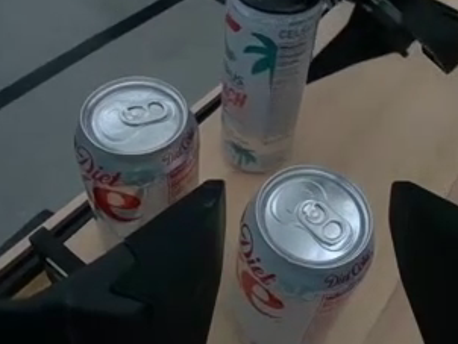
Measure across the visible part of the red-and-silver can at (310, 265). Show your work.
True size: about 6.0 cm
Endpoints: (236, 258), (366, 271)
Size in the image = sqrt((366 - 236)^2 + (271 - 258)^2) = 131 px
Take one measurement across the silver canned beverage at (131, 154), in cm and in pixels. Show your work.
True size: about 6.4 cm
Endpoints: (82, 174), (197, 128)
Size in the image = sqrt((197 - 82)^2 + (174 - 128)^2) = 124 px
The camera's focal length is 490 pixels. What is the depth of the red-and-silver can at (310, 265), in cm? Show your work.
Depth = focal length * true size / size in the image = 490 * 6.0 / 131 = 22.4 cm
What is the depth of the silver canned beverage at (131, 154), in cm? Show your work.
Depth = focal length * true size / size in the image = 490 * 6.4 / 124 = 25.3 cm
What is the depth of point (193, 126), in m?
0.260
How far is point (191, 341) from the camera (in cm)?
7.8
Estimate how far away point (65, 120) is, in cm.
162.1
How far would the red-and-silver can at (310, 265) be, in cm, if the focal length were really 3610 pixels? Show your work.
Depth = focal length * true size / size in the image = 3610 * 6.0 / 131 = 165.3 cm
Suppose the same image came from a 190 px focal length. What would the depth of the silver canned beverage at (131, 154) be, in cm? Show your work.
Depth = focal length * true size / size in the image = 190 * 6.4 / 124 = 9.8 cm
